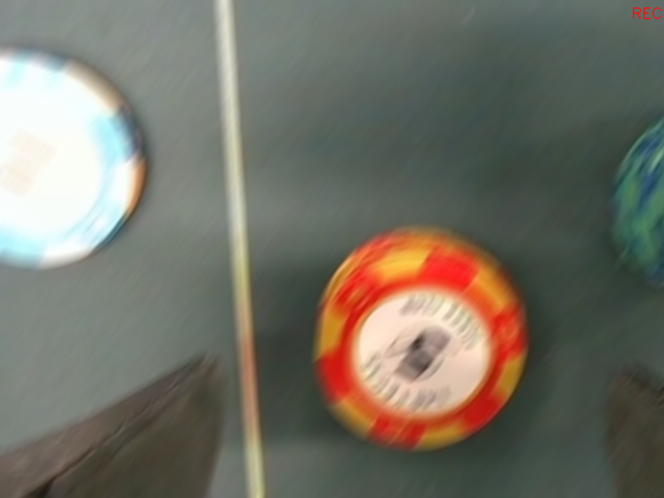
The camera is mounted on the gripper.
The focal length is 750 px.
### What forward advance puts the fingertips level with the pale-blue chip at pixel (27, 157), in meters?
Still 0.027m.

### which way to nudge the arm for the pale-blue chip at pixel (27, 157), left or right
Left, that's it.

